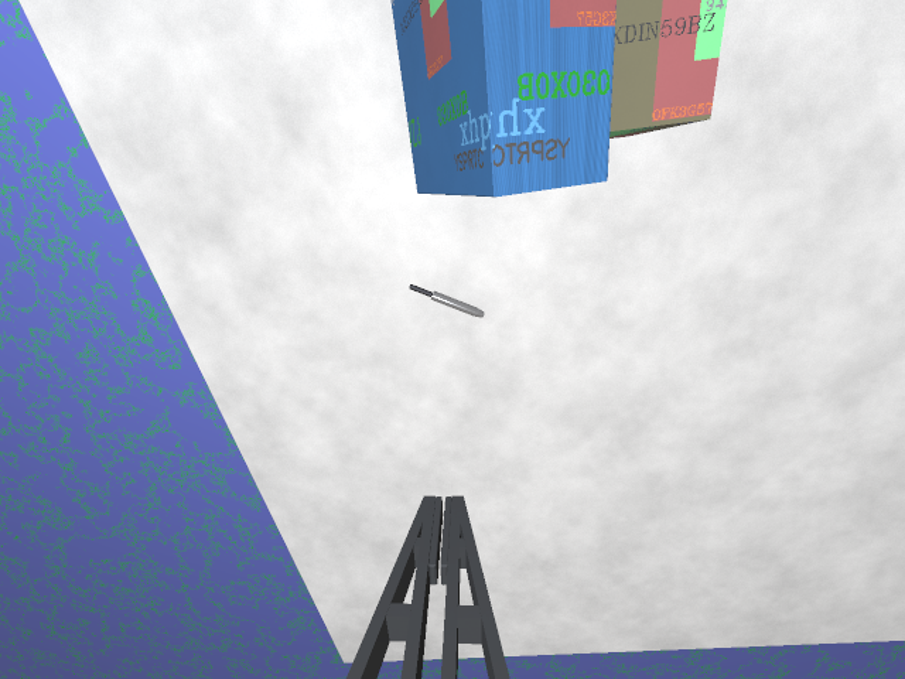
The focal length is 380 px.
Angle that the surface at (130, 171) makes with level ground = 0°
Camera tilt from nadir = 24°
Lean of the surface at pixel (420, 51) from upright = 22°
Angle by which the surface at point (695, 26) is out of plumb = 90°
